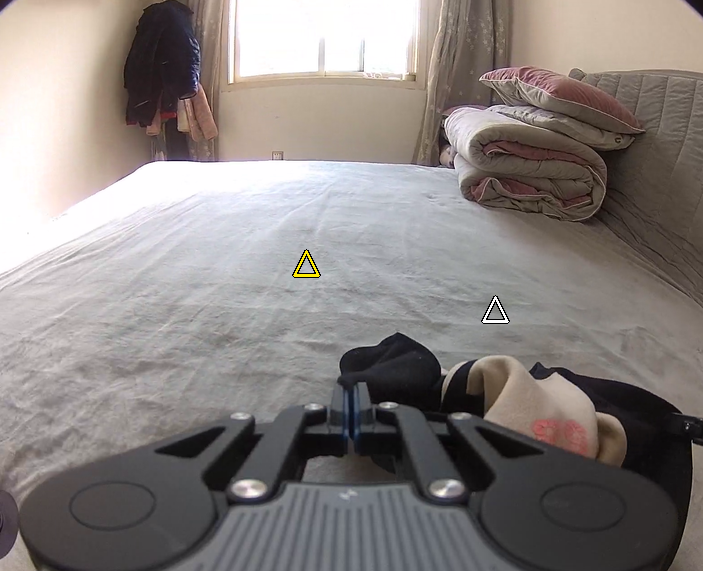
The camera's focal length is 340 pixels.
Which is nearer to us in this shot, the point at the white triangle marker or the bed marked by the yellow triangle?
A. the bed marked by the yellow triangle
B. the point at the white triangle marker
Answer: B.
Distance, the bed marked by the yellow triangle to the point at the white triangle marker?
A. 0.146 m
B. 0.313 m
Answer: B.
